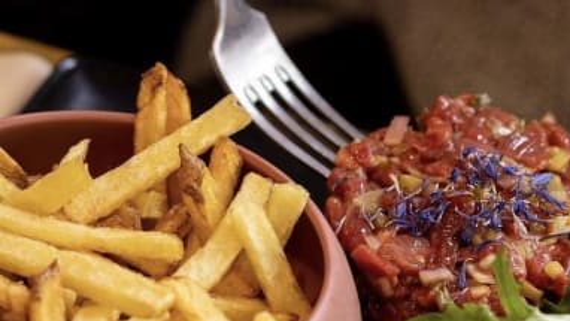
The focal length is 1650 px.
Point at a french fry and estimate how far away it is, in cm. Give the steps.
Pixel: (155, 161)
Opposite edges: (69, 217), (240, 108)
Apparent span = sqrt((240 - 69)**2 + (217 - 108)**2) = 203 px
Physical span ~ 5.8 cm
Depth = focal length * physical span / apparent span = 1650 * 5.8 / 203 = 47.1 cm
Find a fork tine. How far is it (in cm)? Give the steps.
Pixel: (276, 132)
Opposite edges: (237, 94), (327, 176)
Apparent span = sqrt((327 - 237)**2 + (176 - 94)**2) = 122 px
Physical span ~ 4.4 cm
Depth = focal length * physical span / apparent span = 1650 * 4.4 / 122 = 59.5 cm
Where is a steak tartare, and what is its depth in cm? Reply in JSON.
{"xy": [469, 214], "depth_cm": 52.1}
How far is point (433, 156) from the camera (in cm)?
54.7
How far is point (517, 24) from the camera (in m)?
0.703
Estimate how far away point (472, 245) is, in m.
0.518
